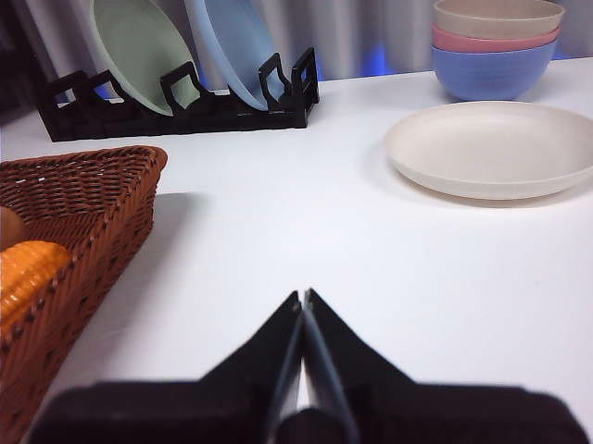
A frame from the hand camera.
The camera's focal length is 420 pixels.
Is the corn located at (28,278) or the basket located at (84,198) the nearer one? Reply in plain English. Closer: the corn
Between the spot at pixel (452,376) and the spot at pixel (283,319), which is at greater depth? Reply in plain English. It's the spot at pixel (452,376).
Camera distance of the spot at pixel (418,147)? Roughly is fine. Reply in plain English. Its depth is about 44 cm.
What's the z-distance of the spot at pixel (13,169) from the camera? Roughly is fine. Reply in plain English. It's 39 cm away.
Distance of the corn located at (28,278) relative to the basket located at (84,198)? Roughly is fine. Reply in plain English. approx 16 cm
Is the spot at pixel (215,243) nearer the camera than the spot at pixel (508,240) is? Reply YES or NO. NO
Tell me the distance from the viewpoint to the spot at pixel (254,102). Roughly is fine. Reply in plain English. The camera is 55 cm from the spot at pixel (254,102).
